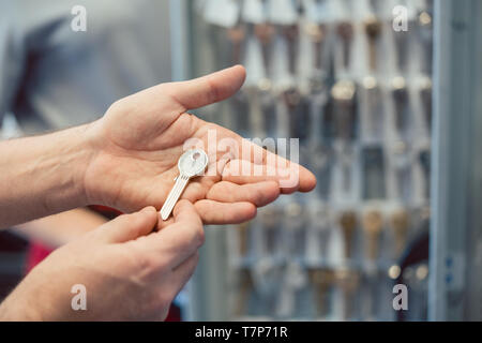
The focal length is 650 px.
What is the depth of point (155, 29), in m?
0.651
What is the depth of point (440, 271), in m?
0.668
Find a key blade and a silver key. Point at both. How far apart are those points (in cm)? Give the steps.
Key blade: pixel (174, 196), depth ≈ 43.9 cm
Silver key: pixel (185, 174), depth ≈ 44.9 cm
Difference in the image plane ≈ 1.7 cm
Depth difference = 44.9 − 43.9 = 1.0 cm
Distance = √(difference in the image plane² + depth difference²) = √(1.7² + 1.0²) = 2.0 cm
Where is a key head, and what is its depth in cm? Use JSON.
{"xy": [193, 162], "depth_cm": 45.5}
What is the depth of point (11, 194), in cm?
49.3
